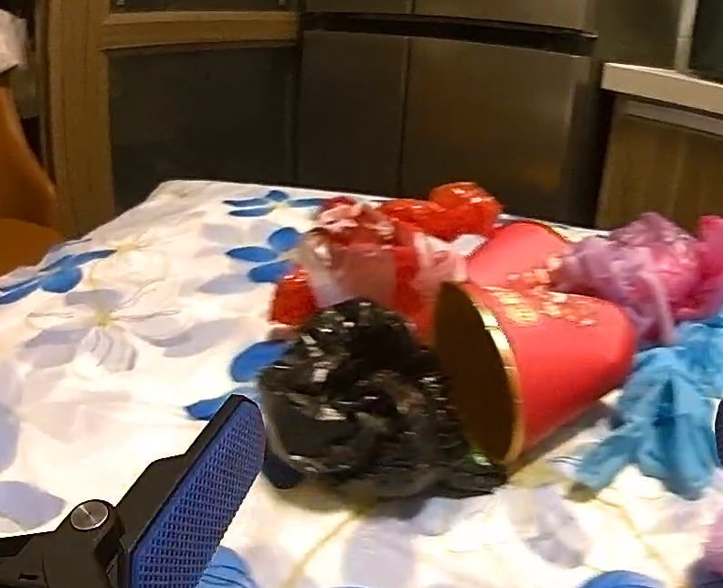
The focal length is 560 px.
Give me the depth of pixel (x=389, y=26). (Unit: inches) 41.1 in
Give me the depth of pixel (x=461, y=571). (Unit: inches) 7.2 in
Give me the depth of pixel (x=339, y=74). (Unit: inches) 46.2 in
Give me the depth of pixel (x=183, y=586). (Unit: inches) 3.3 in
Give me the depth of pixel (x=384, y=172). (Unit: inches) 45.9 in
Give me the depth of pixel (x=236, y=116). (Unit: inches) 50.7 in
